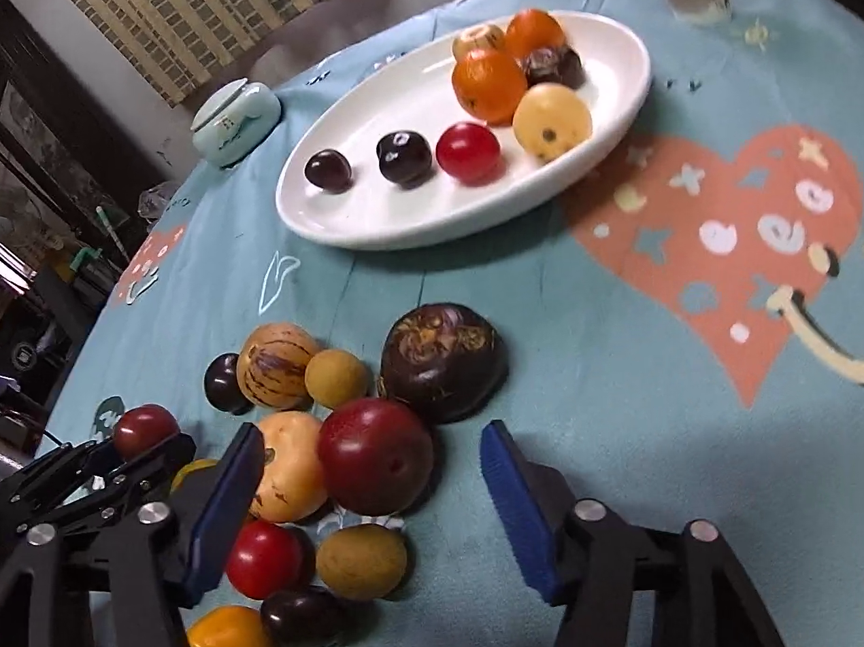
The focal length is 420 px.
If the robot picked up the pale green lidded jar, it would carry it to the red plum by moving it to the right in the frame.
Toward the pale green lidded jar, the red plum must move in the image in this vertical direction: up.
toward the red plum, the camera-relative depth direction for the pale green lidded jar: closer
